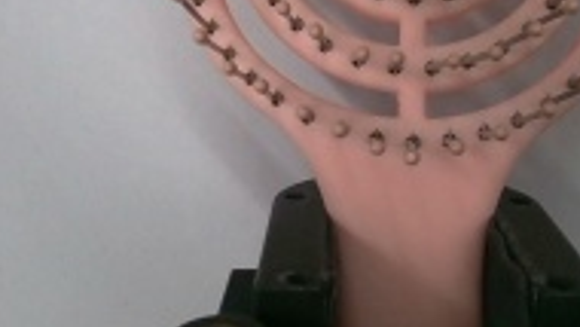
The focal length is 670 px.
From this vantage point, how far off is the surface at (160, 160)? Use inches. 5.0
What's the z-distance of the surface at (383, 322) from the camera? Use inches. 3.2
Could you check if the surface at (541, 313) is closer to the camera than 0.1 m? Yes
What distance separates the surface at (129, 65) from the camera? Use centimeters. 12.8
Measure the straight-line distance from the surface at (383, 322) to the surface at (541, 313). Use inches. 0.8
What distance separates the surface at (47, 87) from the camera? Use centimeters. 13.0
